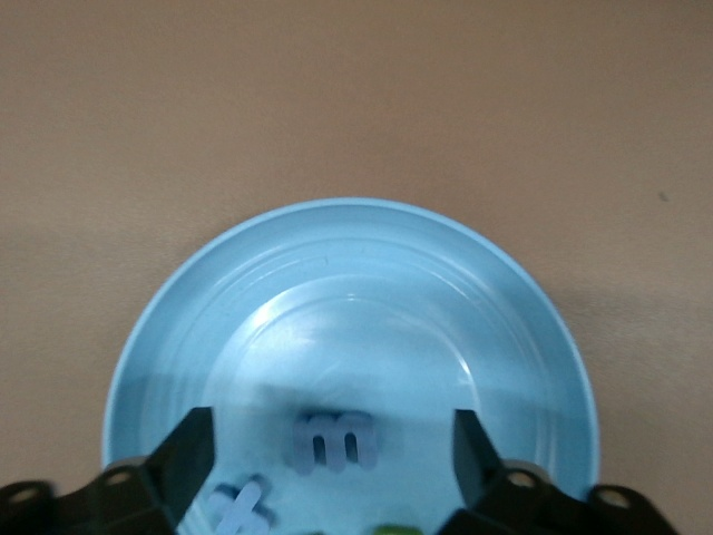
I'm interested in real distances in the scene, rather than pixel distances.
dist point (475, 136) to point (287, 129) ... 9 cm
estimated depth of point (495, 226) ... 21 cm
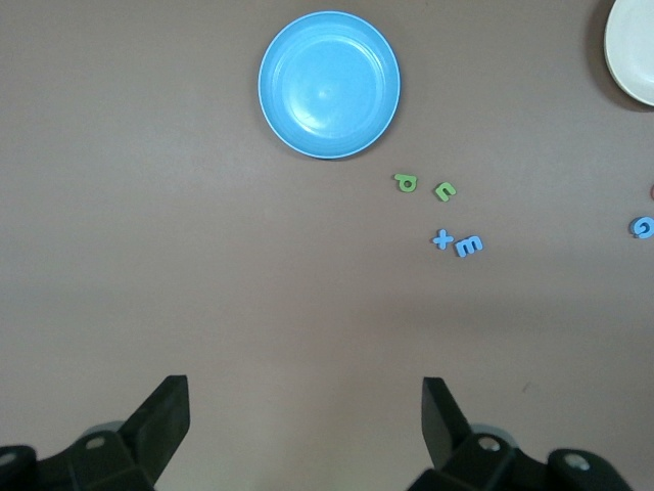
dist point (273, 163) to point (77, 43) ... 33 cm
estimated depth of point (634, 83) ... 55 cm
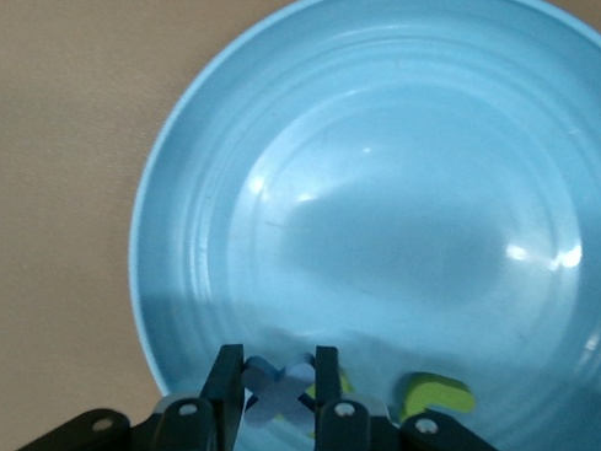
dist point (176, 82) to point (49, 191) ... 7 cm
estimated depth of point (176, 82) ... 19 cm
